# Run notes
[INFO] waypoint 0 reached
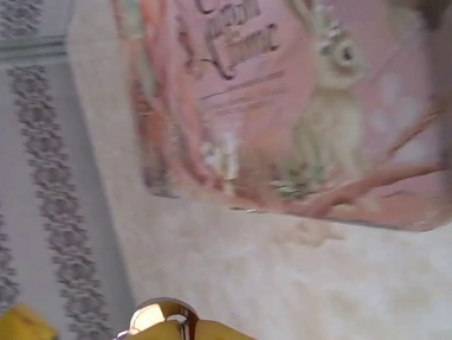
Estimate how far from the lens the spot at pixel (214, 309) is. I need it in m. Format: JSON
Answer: {"estimate_m": 0.492}
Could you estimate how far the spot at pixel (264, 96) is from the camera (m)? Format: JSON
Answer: {"estimate_m": 0.199}
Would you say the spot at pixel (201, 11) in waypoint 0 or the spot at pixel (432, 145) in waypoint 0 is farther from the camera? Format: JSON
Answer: {"estimate": "spot at pixel (201, 11) in waypoint 0"}
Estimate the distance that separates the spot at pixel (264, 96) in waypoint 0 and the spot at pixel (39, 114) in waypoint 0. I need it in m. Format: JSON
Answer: {"estimate_m": 0.742}
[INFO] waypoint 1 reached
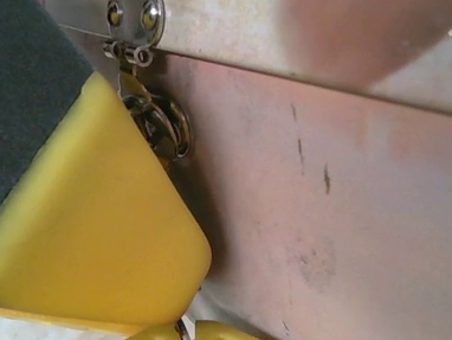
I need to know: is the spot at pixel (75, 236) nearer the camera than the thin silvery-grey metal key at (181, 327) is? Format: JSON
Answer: {"estimate": true}
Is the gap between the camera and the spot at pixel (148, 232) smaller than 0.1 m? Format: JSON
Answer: {"estimate": true}
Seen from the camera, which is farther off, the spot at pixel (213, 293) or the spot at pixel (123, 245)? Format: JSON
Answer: {"estimate": "spot at pixel (213, 293)"}
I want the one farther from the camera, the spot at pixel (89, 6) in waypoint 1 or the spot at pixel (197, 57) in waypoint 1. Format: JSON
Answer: {"estimate": "spot at pixel (89, 6) in waypoint 1"}
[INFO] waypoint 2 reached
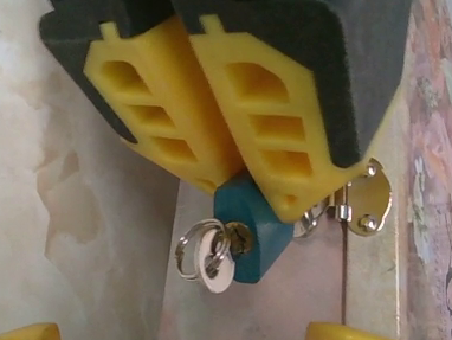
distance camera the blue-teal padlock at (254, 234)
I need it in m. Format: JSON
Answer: {"estimate_m": 0.111}
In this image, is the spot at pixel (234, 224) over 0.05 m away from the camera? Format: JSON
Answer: {"estimate": true}
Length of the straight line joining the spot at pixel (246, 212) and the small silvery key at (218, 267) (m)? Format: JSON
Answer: {"estimate_m": 0.014}
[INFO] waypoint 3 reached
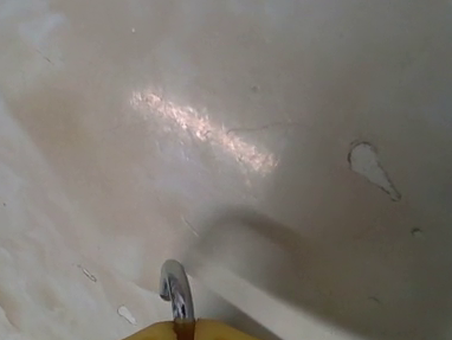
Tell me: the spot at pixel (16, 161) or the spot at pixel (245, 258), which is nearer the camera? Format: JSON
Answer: {"estimate": "spot at pixel (245, 258)"}
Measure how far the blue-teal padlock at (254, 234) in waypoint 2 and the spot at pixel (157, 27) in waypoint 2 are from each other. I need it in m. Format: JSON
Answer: {"estimate_m": 0.052}
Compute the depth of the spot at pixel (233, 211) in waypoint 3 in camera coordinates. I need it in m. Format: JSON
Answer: {"estimate_m": 0.102}
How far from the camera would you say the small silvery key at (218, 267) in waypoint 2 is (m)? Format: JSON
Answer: {"estimate_m": 0.108}
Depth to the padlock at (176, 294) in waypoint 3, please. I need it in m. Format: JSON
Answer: {"estimate_m": 0.104}
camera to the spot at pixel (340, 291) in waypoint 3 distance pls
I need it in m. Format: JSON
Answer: {"estimate_m": 0.097}
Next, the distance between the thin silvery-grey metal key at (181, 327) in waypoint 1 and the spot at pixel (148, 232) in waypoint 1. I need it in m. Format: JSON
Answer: {"estimate_m": 0.025}
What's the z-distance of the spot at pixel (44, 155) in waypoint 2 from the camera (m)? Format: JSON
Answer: {"estimate_m": 0.189}
